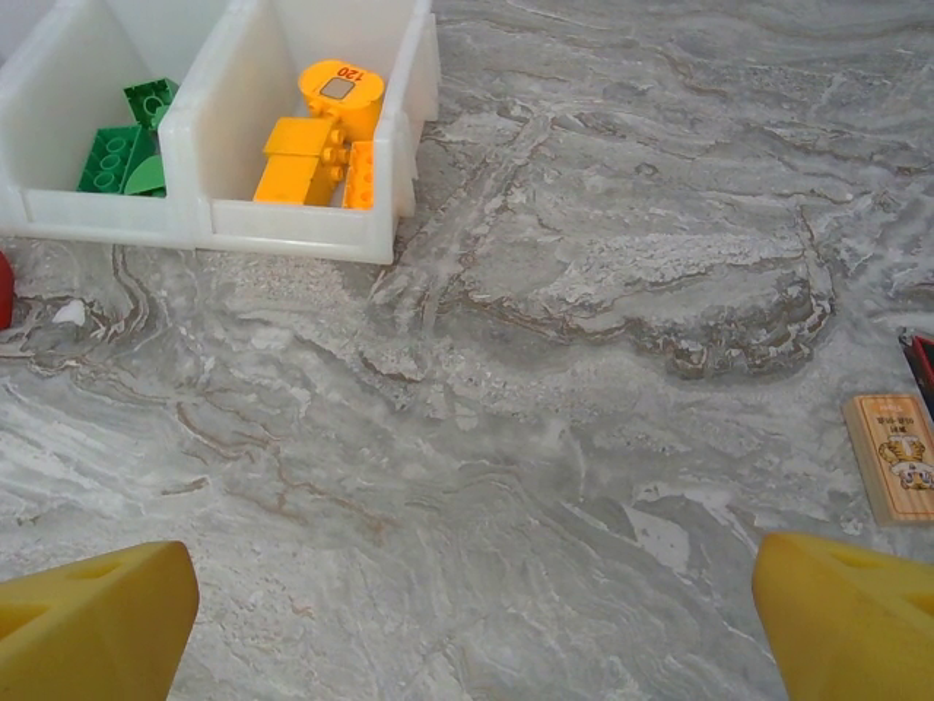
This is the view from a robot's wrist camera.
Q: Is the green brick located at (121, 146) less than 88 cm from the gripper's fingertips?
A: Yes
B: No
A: A
